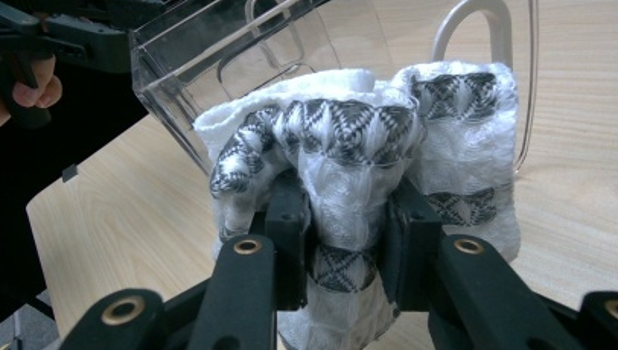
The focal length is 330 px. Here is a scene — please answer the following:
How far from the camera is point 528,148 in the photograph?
0.674 ft

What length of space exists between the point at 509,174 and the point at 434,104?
27 mm

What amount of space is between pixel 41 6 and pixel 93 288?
0.687 feet

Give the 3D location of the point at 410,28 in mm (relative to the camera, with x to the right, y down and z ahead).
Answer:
(125, -182, 406)

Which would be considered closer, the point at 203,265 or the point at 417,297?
the point at 417,297

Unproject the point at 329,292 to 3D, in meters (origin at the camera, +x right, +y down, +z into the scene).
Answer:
(0.005, 0.029, 0.081)

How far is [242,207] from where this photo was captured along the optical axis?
9.0 cm

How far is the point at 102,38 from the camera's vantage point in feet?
0.628

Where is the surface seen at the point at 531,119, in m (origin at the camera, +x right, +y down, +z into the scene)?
(0.151, -0.038, 0.222)

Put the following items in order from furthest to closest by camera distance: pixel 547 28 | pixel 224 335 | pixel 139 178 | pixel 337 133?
pixel 139 178
pixel 547 28
pixel 337 133
pixel 224 335

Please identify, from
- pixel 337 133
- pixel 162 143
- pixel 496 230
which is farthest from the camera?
pixel 162 143

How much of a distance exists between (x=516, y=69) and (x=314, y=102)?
0.265m

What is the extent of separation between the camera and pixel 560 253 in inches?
6.07

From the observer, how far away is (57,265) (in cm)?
31.1

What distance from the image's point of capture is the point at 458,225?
9.4cm

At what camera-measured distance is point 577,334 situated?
0.057m

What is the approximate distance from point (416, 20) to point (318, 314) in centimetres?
42.9

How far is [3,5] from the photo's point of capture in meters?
0.192

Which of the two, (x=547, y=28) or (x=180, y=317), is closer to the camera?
(x=180, y=317)

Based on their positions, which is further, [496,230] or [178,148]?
[178,148]

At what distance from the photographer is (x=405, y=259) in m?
0.073

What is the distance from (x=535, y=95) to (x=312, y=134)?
23.5 cm

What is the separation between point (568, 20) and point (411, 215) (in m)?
0.336
